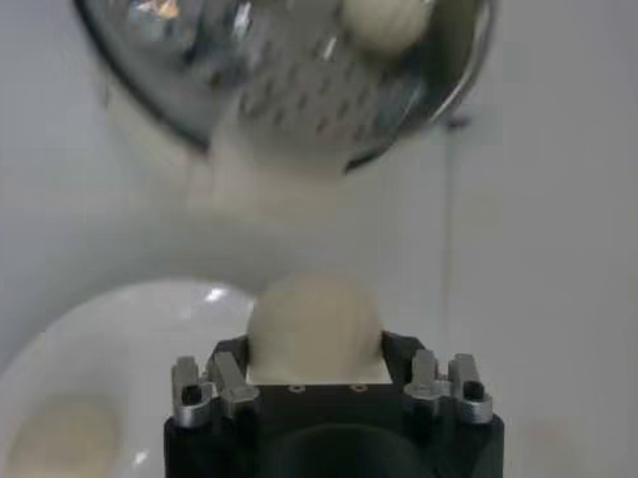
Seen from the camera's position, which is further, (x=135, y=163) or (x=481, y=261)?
(x=481, y=261)

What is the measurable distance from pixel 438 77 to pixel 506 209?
1.074 ft

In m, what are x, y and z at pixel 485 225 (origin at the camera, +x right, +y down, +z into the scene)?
(0.228, -0.018, 0.599)

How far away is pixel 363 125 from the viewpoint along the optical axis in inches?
13.90

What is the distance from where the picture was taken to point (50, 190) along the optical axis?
1.253 ft

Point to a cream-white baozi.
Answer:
[313, 322]

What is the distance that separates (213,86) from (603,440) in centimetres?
72.2

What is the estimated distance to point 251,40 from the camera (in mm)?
327

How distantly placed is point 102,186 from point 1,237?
0.095 m

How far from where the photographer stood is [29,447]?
1.138 feet

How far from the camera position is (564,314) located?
0.639m

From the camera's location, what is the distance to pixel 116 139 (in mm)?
413

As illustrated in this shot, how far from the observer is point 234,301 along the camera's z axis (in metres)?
0.439

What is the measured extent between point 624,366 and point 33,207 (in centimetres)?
82.7

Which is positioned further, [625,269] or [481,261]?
[625,269]

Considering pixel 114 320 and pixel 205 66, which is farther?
pixel 114 320

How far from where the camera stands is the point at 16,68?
0.384 meters

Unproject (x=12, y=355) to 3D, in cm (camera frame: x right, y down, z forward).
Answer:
(-26.5, 10.1, 35.3)
